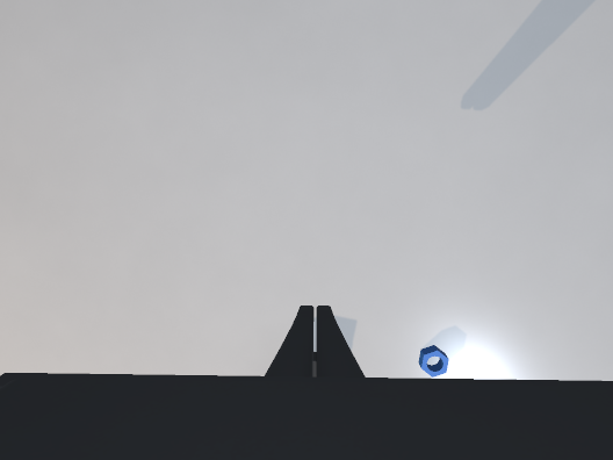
| depth excess of point (48, 271) over point (601, 141) | 0.03 m. |
| point (287, 142) camera range | 0.19 m. |
| direct distance point (598, 139)–the nut at (437, 367) | 0.14 m. |
| estimated depth of the nut at (437, 367) | 0.19 m. |
| range to point (273, 265) | 0.20 m. |
| point (598, 139) z-depth | 0.17 m. |
